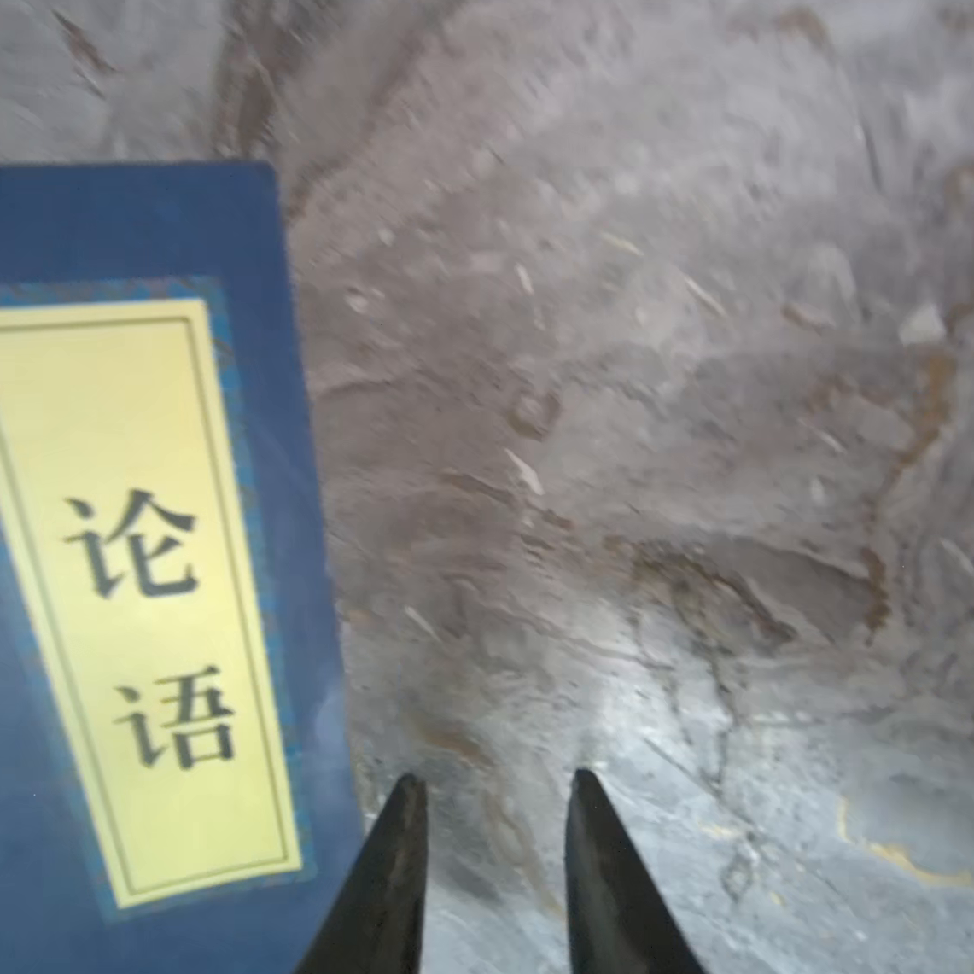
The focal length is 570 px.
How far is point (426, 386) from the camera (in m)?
0.158
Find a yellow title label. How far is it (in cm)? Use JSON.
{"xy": [87, 386], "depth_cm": 7.9}
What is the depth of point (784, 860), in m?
0.121
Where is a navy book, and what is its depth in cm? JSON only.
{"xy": [36, 773], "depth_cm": 9.1}
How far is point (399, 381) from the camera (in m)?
0.164
